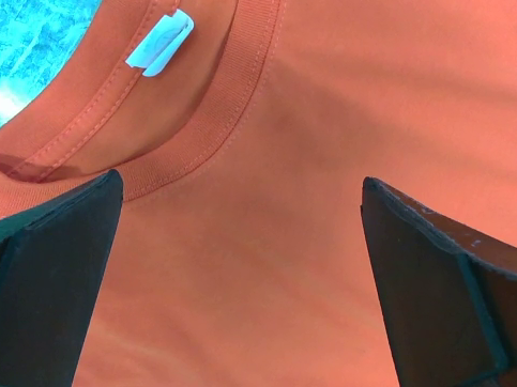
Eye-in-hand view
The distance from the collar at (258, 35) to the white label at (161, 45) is 2 in.
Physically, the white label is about 1 in in length.
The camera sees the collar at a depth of 8 in.
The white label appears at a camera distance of 7 in.
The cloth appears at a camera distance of 9 in.
